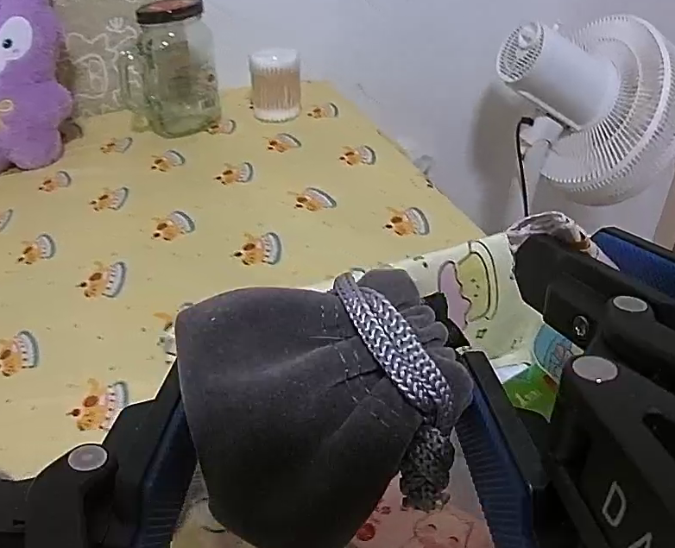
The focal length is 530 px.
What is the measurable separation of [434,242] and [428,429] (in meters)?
0.316

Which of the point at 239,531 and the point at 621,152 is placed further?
the point at 621,152

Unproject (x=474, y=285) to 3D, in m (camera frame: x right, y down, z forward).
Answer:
(0.062, 0.006, 0.237)

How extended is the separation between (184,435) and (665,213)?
1.350 meters

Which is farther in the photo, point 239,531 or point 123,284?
point 123,284

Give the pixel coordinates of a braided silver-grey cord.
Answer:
(398, 350)

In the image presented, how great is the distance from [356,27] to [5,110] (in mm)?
455

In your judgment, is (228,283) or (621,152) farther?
(621,152)

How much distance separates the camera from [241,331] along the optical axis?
0.319 ft

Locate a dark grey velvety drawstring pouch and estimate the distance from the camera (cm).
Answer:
[299,427], 8.9 cm

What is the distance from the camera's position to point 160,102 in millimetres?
515

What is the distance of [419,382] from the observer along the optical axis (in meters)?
0.090

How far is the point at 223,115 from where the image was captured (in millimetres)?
590

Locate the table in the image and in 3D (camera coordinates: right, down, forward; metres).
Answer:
(116, 238), at (-0.178, -0.026, 0.402)

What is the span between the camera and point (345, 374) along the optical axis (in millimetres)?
92

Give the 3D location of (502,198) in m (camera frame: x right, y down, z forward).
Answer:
(0.311, -0.138, 0.961)

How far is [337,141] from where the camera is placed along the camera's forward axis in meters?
0.528

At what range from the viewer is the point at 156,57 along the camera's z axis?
0.487m

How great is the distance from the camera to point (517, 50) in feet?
2.050

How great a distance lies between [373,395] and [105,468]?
4.6 cm
